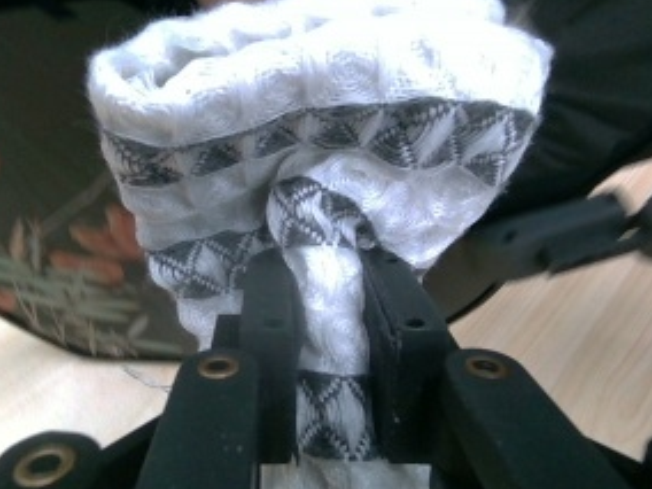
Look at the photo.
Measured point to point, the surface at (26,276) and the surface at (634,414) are 28 cm apart.
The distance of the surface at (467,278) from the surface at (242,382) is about 12 cm.
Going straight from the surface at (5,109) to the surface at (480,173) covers 9 cm.
